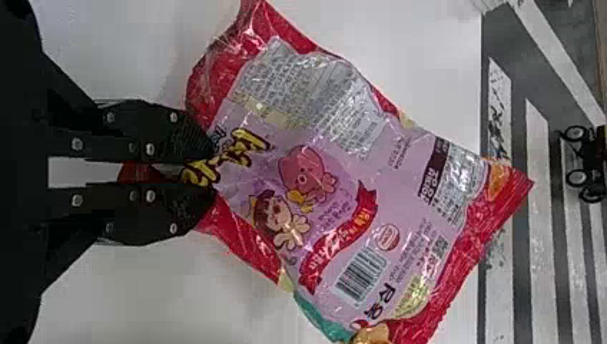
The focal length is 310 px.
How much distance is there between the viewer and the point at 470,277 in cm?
40.5

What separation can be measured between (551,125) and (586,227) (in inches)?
49.69

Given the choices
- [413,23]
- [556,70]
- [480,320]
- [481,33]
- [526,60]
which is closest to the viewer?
[413,23]

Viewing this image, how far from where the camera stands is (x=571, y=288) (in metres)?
2.891

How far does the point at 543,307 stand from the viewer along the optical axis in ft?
7.995

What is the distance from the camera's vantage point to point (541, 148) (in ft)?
9.619

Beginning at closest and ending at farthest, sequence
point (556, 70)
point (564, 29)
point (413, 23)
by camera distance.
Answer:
point (413, 23) → point (556, 70) → point (564, 29)

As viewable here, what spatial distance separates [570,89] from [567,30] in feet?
3.099

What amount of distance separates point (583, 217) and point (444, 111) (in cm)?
420.7

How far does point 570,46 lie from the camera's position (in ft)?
13.586

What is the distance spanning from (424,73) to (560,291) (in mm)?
3325

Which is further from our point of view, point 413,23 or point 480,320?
point 480,320

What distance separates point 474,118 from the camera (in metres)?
0.463

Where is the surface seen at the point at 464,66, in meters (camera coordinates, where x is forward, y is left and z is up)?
(0.465, -0.235, 0.157)

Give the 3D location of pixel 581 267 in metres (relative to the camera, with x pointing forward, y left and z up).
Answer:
(3.153, -2.795, -0.988)

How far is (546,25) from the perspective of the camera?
140.62 inches

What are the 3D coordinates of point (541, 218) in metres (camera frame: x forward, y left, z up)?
(2.684, -2.033, -0.417)

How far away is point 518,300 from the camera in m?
2.198

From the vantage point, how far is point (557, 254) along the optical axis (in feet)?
9.150

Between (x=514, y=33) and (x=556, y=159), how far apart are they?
1.340 metres

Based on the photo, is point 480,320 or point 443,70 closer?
point 443,70

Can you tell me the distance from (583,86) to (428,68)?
545.0 cm

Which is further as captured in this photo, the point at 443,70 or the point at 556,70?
the point at 556,70
